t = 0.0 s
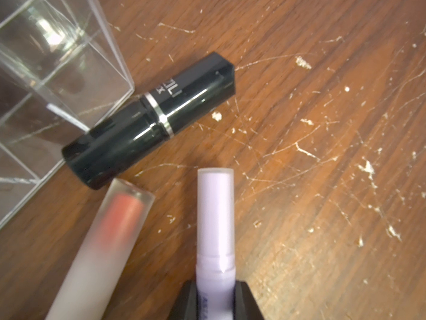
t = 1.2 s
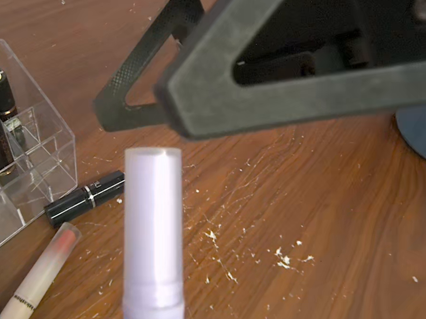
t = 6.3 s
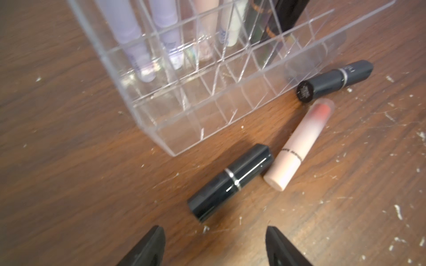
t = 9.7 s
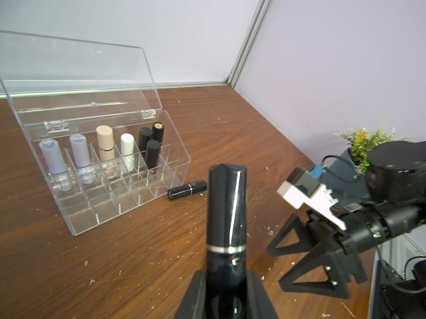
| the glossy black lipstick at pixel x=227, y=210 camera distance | 8.1cm |
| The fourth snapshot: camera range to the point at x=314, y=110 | 59.5cm |
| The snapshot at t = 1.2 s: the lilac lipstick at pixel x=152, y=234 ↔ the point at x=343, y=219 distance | 32.0cm |
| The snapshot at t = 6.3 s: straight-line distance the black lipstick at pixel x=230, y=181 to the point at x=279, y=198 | 5.5cm |
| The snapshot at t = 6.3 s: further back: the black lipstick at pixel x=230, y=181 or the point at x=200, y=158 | The point at x=200, y=158 |
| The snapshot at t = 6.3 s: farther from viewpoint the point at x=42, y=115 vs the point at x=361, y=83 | The point at x=361, y=83 |
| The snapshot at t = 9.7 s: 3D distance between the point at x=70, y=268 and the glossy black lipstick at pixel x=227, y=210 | 25.3cm |
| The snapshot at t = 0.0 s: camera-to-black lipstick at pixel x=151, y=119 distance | 8.4cm |
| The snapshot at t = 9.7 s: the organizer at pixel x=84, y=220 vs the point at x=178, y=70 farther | The point at x=178, y=70 |
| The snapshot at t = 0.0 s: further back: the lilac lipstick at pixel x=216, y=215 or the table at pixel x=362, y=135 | The table |
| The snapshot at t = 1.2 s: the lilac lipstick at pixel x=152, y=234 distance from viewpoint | 8.1cm |
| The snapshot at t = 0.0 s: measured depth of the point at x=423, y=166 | 12.7cm |
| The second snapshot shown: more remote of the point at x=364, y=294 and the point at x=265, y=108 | The point at x=364, y=294 |
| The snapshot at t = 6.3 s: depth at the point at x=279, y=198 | 13.6cm |
